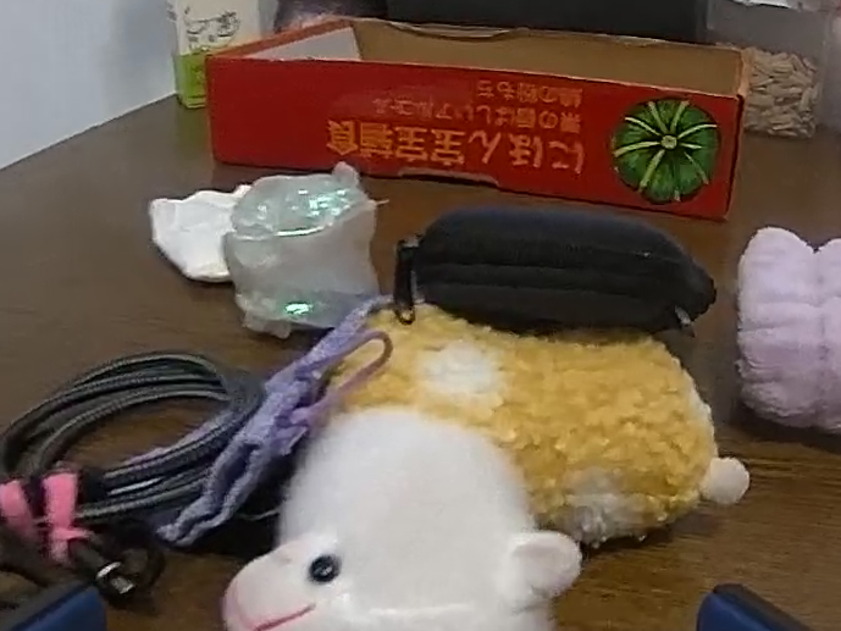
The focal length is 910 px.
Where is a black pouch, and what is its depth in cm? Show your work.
Location: (526, 270)
Edge pixels: (397, 266), (707, 272)
Size in the image = √((707 - 397)² + (272 - 266)²) = 310 px
Physical size ≈ 8.1 cm
Depth = focal length · physical size / size in the image = 910 · 8.1 / 310 = 23.8 cm
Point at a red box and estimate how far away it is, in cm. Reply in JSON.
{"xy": [615, 121], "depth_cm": 46.4}
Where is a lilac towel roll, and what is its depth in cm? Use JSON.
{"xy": [818, 314], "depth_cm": 26.3}
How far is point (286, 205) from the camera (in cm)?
32.4
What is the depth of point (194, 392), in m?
0.291
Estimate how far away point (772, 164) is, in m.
0.596
